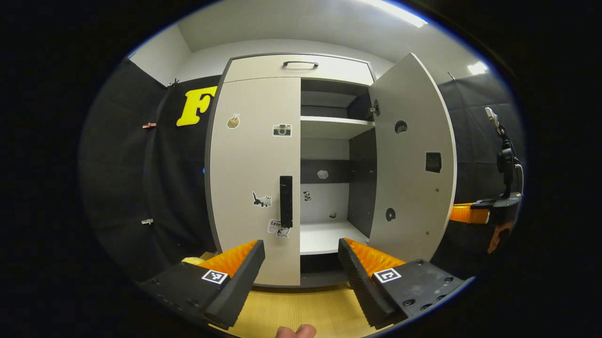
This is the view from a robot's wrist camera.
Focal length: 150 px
Q: Camera-wise, the spot at pixel column 249, row 250 or the spot at pixel column 288, row 209, which is closer?
A: the spot at pixel column 249, row 250
Q: Camera-wise, the spot at pixel column 391, row 88 or the spot at pixel column 249, row 103, which is closer?
A: the spot at pixel column 391, row 88
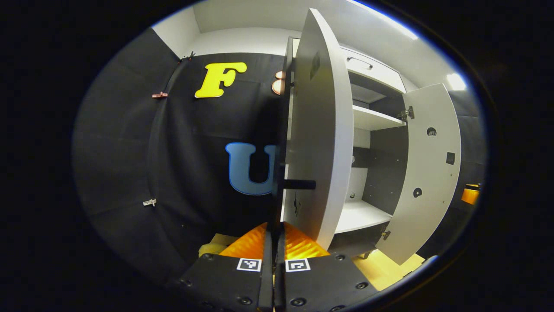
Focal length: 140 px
Q: Camera-wise, the spot at pixel column 194, row 209 or the spot at pixel column 282, row 231, which is closer?
A: the spot at pixel column 282, row 231
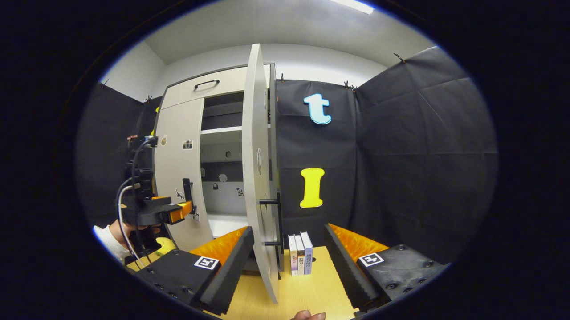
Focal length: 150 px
Q: Camera-wise, the spot at pixel column 345, row 151 or the spot at pixel column 228, row 207, which is closer?
A: the spot at pixel column 228, row 207
